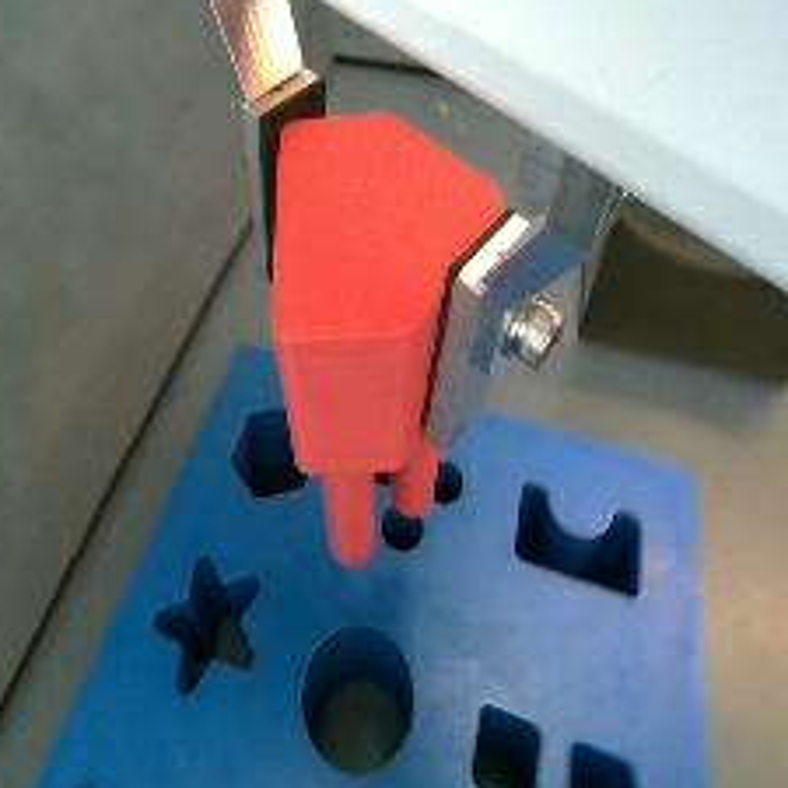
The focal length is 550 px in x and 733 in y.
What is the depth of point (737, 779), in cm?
23.1
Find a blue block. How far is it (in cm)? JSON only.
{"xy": [537, 646], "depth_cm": 21.3}
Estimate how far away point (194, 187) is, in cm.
40.1
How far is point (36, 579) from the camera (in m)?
0.282
